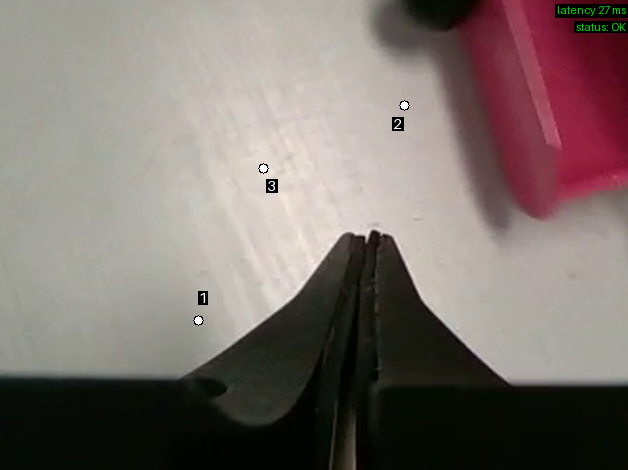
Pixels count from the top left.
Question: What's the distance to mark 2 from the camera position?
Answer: Depth: 27.5 centimetres.

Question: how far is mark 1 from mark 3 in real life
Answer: Best guess: 5.5 centimetres.

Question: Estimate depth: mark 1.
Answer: Depth: 25.1 centimetres.

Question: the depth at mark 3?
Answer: That's 26.2 centimetres.

